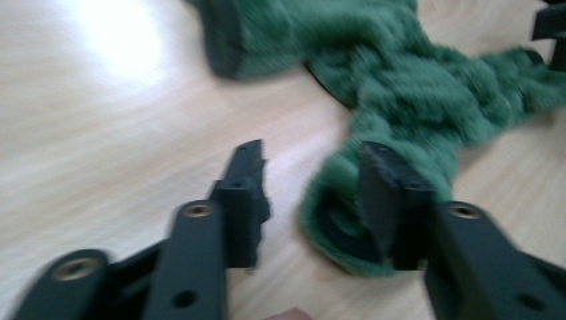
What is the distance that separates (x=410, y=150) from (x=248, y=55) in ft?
0.312

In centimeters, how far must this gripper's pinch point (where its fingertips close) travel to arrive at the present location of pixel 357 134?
4.3

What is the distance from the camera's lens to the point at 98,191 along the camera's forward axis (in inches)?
4.33

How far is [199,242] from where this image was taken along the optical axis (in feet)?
0.192

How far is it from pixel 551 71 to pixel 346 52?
0.143 meters

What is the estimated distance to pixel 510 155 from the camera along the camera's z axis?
0.184 meters

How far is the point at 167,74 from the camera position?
0.508 feet

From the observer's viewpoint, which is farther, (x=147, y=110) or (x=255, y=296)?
(x=147, y=110)

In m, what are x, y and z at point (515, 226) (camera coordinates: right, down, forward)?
(0.122, 0.035, 0.149)

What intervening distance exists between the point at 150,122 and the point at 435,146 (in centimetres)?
14.0

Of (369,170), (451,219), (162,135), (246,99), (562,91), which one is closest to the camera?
(451,219)

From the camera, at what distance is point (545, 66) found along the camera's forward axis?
0.205 metres

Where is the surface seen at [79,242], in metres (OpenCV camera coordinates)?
(-0.070, 0.028, 0.099)

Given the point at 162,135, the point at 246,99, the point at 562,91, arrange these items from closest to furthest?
the point at 162,135, the point at 246,99, the point at 562,91

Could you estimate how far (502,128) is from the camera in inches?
6.68

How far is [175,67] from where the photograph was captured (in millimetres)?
159

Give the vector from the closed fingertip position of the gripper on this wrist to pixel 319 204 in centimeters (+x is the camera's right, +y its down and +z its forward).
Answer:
(0.4, 1.1, -0.1)

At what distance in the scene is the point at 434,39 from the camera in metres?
0.254

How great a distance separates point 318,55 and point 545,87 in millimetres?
159

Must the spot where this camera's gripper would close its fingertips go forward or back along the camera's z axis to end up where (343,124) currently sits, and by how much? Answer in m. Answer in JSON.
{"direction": "forward", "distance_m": 0.052}

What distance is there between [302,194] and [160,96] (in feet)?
0.282

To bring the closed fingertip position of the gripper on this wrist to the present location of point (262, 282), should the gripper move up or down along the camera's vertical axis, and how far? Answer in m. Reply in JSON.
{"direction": "down", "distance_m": 0.038}

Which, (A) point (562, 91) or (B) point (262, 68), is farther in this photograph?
(A) point (562, 91)

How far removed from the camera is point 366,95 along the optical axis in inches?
6.09

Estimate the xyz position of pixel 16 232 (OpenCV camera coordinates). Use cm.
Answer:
(-8.9, 2.5, 9.6)

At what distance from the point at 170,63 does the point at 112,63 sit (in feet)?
0.093

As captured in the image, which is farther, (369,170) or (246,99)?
(246,99)
